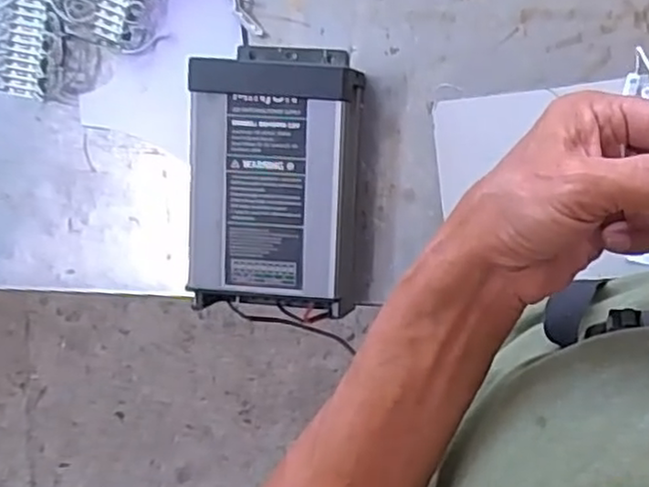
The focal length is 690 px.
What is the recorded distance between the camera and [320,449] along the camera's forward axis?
13.14 inches

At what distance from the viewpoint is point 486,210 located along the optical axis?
0.931 feet

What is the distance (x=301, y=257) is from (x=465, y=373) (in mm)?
199

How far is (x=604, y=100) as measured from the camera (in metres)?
0.287

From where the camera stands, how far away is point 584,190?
25.5 centimetres

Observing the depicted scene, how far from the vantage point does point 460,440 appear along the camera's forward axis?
36.1cm

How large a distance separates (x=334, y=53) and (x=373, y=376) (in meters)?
0.282

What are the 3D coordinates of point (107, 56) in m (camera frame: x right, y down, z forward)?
(-0.158, -0.145, 0.584)

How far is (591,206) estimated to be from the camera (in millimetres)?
256

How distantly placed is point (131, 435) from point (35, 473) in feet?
0.805

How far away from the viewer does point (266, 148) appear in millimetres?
496

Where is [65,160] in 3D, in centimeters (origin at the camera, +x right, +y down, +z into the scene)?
(-19.3, -6.6, 60.3)

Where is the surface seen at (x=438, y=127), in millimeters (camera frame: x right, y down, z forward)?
(85, -84, 494)

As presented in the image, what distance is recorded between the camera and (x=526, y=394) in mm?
327

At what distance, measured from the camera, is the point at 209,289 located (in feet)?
1.700
